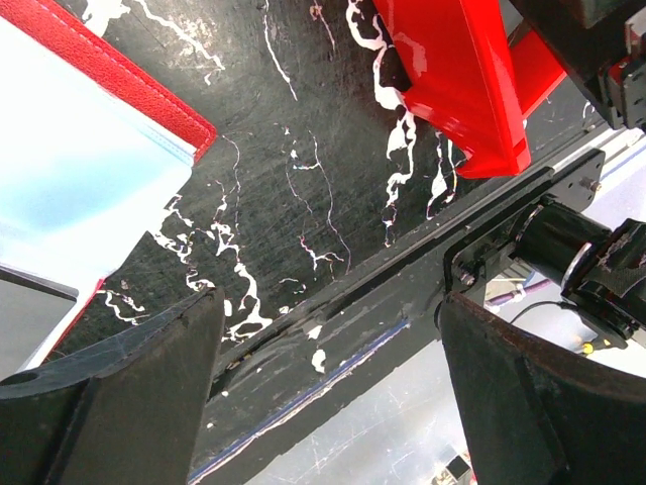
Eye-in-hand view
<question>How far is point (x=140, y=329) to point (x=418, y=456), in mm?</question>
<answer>That's roughly 575 millimeters.</answer>
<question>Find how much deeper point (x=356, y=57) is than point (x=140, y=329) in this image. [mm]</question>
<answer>Looks like 109 millimeters.</answer>
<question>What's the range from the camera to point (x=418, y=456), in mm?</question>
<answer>Point (x=418, y=456) sits about 583 millimeters away.</answer>
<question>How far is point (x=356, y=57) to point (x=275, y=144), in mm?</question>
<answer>Just about 59 millimeters.</answer>
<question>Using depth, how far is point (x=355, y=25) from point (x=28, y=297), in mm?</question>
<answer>That's roughly 185 millimeters.</answer>
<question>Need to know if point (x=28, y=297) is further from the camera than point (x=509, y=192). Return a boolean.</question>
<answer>False</answer>
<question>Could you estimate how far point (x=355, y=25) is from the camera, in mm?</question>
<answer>206 millimeters, roughly.</answer>
